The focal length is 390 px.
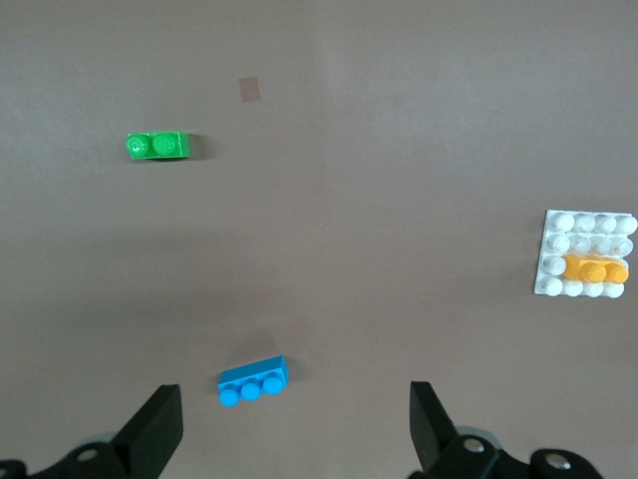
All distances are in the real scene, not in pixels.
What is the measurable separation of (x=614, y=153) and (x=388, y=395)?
48.6cm

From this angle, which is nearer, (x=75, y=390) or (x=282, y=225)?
(x=282, y=225)

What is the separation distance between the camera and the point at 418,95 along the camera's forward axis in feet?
1.689

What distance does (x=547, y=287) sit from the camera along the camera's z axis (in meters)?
0.561

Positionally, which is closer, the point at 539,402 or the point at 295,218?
the point at 295,218

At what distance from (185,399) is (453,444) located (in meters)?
0.576

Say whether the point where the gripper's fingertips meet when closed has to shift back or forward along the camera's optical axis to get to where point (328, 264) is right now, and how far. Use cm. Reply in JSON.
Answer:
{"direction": "forward", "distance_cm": 39.4}

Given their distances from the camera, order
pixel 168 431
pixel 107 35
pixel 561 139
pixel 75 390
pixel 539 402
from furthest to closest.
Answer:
pixel 539 402
pixel 75 390
pixel 561 139
pixel 107 35
pixel 168 431

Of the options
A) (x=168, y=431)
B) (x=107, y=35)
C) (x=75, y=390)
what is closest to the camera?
(x=168, y=431)

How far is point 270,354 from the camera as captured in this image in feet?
1.911

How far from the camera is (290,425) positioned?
61.0cm

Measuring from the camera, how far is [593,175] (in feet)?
1.802

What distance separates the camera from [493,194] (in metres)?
0.548

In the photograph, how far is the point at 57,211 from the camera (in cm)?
52.3

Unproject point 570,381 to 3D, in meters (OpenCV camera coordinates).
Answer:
(0.401, 0.223, 0.618)

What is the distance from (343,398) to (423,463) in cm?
47.0

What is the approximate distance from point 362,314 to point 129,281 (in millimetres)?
340

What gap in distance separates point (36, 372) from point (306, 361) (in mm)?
402

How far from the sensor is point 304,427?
612mm

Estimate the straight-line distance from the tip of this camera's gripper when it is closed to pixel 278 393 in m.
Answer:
0.468

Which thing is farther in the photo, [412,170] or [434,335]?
[434,335]

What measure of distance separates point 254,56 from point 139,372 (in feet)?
1.580

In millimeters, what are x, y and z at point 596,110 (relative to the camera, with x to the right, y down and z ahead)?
(380, -185, 530)

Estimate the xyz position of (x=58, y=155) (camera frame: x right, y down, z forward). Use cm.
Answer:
(-35.0, -11.7, 50.7)

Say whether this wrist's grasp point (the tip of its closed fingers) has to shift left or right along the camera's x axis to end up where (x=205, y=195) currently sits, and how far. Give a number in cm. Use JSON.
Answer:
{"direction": "left", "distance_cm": 14.9}

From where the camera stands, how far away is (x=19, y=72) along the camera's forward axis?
0.484 meters

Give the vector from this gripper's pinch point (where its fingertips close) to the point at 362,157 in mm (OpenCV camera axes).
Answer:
(65, -181, 364)
